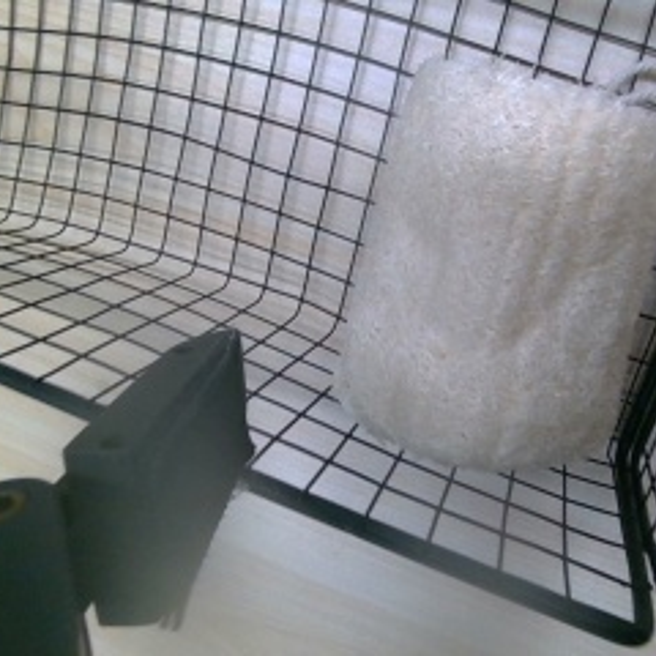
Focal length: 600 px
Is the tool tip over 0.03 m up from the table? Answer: Yes
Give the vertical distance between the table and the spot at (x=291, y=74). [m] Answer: Relative to the table, the height of the spot at (x=291, y=74) is 0.000 m.
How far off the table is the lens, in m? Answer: The lens's height over the table is 0.175 m.
